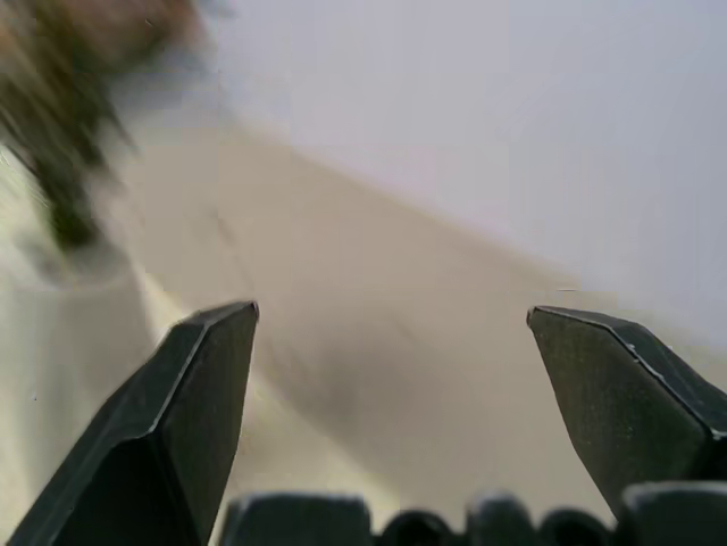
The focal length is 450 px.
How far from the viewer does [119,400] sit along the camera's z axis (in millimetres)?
62

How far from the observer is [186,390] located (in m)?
0.064

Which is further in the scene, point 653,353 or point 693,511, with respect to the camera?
point 653,353

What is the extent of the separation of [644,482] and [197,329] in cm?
7.5

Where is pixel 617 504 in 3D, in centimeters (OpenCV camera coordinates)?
(4.4, 3.9, 7.4)

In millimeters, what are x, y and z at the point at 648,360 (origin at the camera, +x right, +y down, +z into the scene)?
(45, 13, 68)

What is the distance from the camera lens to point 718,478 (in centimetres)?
5.9

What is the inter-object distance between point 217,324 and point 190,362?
0.013 meters

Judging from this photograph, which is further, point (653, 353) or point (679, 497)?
point (653, 353)

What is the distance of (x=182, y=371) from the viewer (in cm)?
6.6

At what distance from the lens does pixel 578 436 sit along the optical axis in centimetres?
8.5

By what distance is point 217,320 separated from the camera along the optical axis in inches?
3.21

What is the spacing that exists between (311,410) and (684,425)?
31.0 cm

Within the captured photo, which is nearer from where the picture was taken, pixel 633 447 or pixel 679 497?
pixel 679 497

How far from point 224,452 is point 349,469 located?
0.862ft

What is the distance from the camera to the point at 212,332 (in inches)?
3.01

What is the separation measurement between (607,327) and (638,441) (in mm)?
19

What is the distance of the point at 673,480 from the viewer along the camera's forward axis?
2.49 inches

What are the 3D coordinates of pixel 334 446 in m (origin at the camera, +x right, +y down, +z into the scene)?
(-0.017, 0.129, 0.333)

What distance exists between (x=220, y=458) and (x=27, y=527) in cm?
3.1

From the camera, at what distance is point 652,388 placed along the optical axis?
0.213 ft
